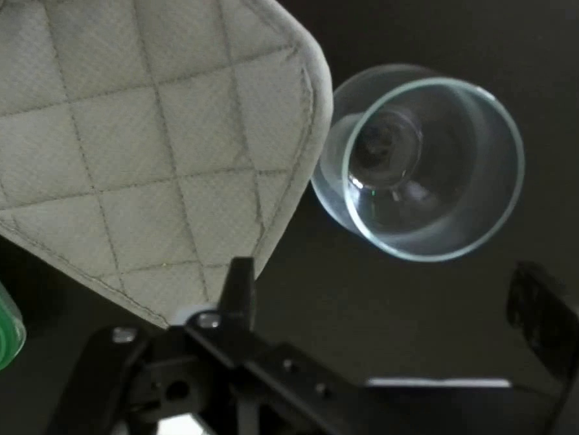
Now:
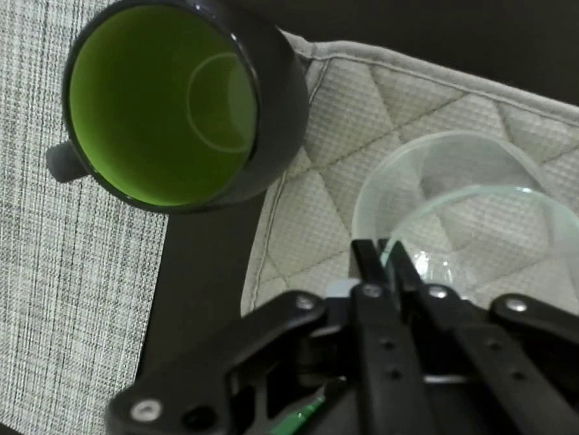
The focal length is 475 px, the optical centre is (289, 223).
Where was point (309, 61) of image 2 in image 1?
out of view
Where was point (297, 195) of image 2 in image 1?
[13, 24]
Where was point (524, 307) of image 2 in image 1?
on the gripper
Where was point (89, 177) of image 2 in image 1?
out of view
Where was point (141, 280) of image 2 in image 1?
out of view
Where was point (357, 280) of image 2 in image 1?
on the gripper
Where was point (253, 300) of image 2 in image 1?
out of view
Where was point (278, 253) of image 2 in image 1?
out of view
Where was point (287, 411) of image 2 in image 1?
on the gripper
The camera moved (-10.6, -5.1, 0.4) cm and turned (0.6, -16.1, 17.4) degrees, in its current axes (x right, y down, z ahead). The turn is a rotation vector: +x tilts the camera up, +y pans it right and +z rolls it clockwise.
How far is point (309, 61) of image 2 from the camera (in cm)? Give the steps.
Same point in image 1: out of view, so can't triangulate
Depth ~ 27.6 cm
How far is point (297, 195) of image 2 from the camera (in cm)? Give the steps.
Same point in image 1: (13, 24)
Lens distortion: small
Corrected for the turn = (13, 24) rotated by (-0.6, 16.1, -17.4) degrees = (131, 115)
Disparity in x = 131 - 297 = -166 px
Pixels from centre = 131 - 289 = -158 px
Depth = (focal length * move right - pixels from centre * move ahead) / disparity = (475 * (-10.6) - (-158) * 0.4) / (-166) = (-5035 - (-63.2)) / (-166) = -4971.8 / (-166) = 30.0 cm
